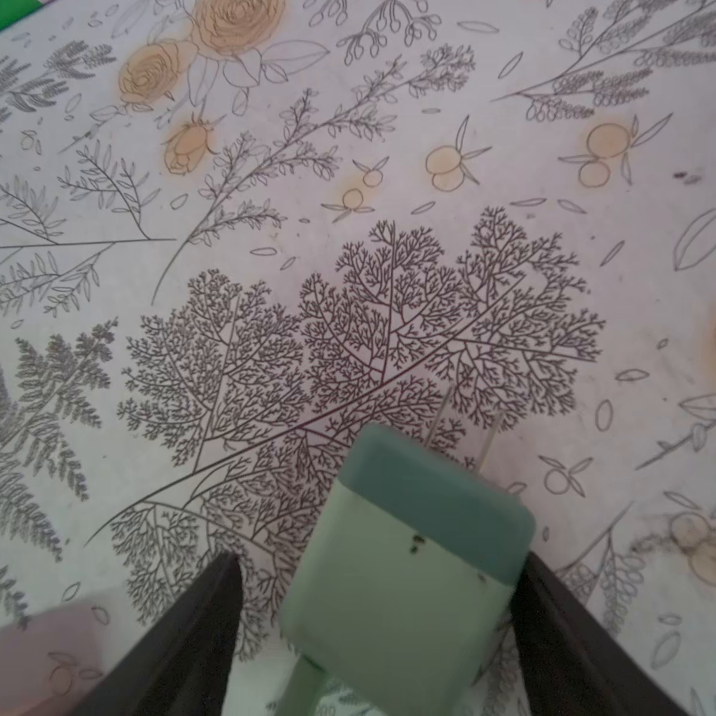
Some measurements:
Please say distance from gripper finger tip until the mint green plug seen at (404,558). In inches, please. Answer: Roughly 0.7in.
